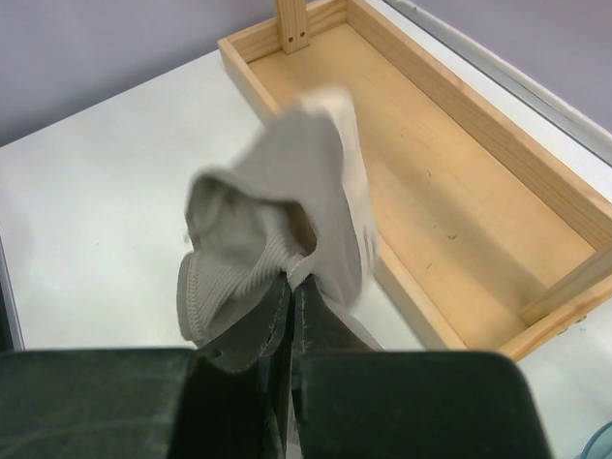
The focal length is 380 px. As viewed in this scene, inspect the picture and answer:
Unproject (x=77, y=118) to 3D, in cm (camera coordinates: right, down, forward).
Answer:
(-35.4, -17.2, 59.2)

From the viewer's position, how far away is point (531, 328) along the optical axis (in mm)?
334

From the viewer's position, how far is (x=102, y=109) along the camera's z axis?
23.47 inches

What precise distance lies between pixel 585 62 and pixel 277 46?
43.5cm

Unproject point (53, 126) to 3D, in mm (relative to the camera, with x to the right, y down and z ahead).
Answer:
(-389, -159, 588)

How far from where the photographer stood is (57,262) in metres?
0.467

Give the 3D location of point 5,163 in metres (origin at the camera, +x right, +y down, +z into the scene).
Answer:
(-0.440, -0.097, 0.558)

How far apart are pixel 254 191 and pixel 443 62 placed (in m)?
0.565

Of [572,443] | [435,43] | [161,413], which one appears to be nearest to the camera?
[161,413]

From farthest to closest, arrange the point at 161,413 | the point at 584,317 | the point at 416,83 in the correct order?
the point at 416,83 > the point at 584,317 > the point at 161,413

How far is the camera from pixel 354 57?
60.1cm

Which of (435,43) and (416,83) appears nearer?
(416,83)

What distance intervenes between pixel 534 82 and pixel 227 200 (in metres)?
0.575

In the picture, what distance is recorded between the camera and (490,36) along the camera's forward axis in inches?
23.01

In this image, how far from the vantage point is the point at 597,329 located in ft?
1.232

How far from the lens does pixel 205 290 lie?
155 millimetres

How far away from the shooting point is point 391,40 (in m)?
0.561

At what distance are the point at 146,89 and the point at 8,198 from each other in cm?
25.3

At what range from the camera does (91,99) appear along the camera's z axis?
622 mm

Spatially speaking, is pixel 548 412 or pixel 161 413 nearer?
pixel 161 413

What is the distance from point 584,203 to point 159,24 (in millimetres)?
630

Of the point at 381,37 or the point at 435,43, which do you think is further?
the point at 435,43
